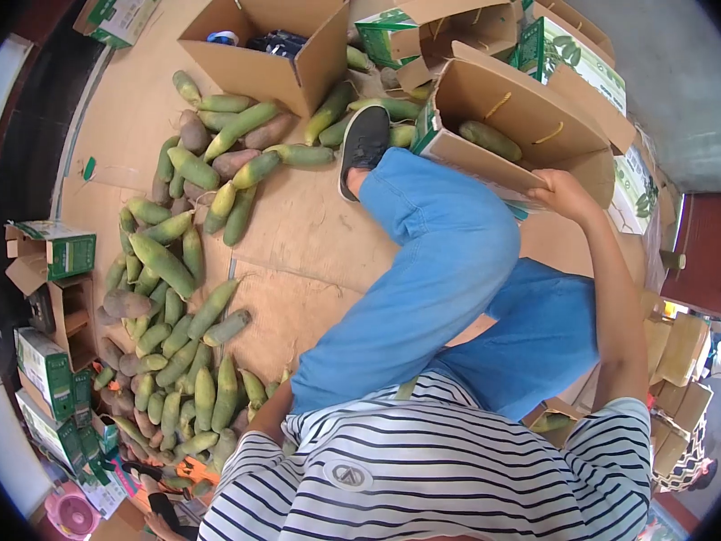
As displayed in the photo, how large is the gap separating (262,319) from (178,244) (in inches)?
12.61

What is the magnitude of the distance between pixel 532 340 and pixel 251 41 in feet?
3.268

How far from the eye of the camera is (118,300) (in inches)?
21.52

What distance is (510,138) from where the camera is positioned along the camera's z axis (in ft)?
1.576

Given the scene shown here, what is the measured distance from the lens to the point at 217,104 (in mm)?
604

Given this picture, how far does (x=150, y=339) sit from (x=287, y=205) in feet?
1.914

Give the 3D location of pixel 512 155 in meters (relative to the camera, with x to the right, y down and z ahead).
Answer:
(0.326, -0.245, 0.495)

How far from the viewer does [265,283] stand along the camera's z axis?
2.337 feet

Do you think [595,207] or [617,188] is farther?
[617,188]

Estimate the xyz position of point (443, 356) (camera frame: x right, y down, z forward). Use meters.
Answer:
(0.152, 0.159, 0.479)

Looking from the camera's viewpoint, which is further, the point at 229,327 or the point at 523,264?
the point at 229,327

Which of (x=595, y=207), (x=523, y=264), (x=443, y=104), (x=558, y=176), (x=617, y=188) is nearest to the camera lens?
(x=595, y=207)

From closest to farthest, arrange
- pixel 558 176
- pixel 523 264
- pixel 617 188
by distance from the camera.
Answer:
1. pixel 558 176
2. pixel 523 264
3. pixel 617 188

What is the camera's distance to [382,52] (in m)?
0.553

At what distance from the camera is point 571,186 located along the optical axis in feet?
0.960

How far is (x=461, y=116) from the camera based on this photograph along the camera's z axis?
45.8 centimetres

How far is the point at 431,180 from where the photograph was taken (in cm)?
33.1

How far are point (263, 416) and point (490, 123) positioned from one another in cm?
70.0

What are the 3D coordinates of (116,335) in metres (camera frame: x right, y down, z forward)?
(-0.922, 0.250, 0.720)

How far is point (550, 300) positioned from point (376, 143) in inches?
18.58

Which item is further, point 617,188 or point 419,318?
point 617,188

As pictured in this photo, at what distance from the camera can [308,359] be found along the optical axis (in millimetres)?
403

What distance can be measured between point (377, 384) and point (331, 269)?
40.9cm
